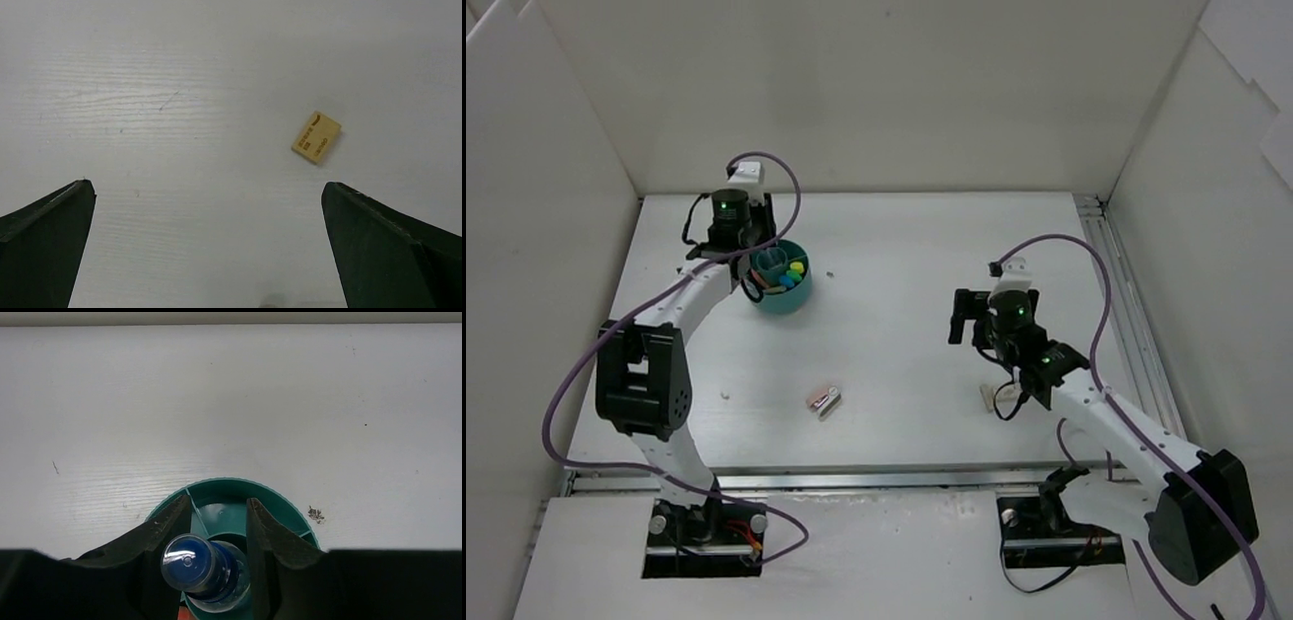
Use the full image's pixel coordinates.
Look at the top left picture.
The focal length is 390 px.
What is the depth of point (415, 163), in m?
0.27
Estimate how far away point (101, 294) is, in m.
0.28
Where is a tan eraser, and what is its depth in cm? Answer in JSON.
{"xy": [316, 137], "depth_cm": 27.4}
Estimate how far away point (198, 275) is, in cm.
27.7
